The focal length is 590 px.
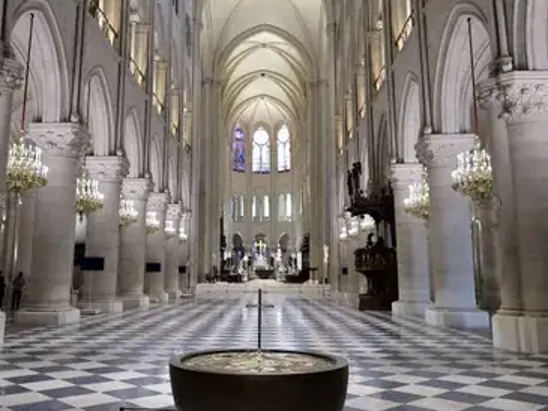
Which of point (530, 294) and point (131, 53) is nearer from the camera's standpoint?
point (530, 294)

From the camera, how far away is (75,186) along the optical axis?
13.0m

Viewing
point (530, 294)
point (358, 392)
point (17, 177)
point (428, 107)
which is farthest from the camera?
point (428, 107)

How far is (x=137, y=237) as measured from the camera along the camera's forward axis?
63.0ft

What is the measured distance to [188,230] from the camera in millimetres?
31311

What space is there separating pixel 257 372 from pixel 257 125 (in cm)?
6055

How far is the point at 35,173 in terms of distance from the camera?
11004 mm

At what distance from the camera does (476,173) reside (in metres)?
11.4

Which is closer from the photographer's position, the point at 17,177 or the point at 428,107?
the point at 17,177

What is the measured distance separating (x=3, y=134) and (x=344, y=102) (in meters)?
20.5

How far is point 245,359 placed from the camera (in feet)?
9.50

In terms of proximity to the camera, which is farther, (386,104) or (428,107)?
(386,104)

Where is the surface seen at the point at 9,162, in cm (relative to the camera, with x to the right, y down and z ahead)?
(-503, -83, 1099)

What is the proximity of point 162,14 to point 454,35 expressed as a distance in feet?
48.7

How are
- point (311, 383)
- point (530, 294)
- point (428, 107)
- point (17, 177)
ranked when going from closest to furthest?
point (311, 383), point (530, 294), point (17, 177), point (428, 107)

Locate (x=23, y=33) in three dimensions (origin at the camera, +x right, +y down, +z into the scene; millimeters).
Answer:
(-5415, -3717, 12281)

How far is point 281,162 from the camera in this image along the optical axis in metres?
61.3

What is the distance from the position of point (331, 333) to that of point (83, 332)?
4.74 m

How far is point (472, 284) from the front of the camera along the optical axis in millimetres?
13445

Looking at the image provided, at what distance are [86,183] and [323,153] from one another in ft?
73.5

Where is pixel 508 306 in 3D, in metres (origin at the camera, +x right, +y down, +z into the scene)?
(3.60, 1.54, 9.31)

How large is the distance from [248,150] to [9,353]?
54.0 metres

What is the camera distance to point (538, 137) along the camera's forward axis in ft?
30.0
